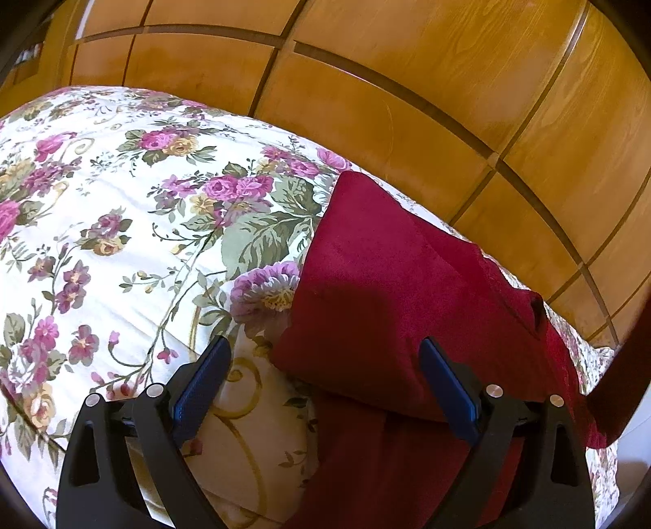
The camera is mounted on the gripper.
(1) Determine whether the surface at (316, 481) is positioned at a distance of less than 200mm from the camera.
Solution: yes
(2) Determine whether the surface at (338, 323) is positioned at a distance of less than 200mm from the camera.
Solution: yes
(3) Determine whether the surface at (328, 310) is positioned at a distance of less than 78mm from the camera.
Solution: no
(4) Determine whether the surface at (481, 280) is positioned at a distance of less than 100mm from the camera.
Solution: no
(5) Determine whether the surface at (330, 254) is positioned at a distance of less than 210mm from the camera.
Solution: yes
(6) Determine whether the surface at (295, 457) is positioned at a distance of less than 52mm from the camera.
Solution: no
